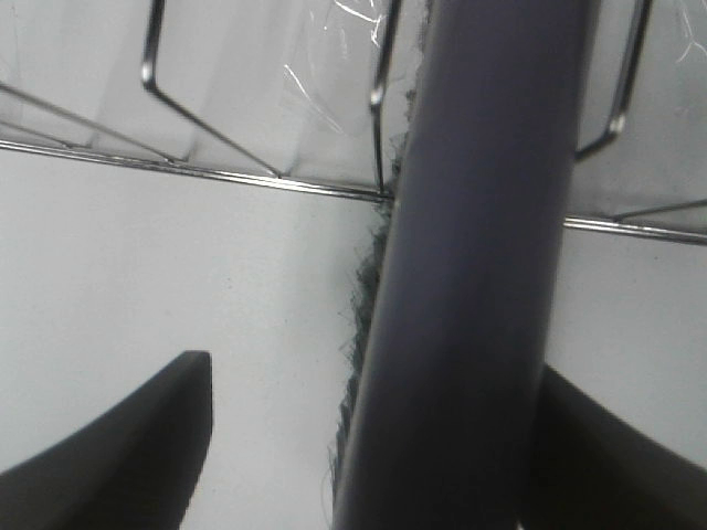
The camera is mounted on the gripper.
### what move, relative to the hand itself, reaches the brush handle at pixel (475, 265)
0.021 m right, 0.034 m up and 0.012 m back

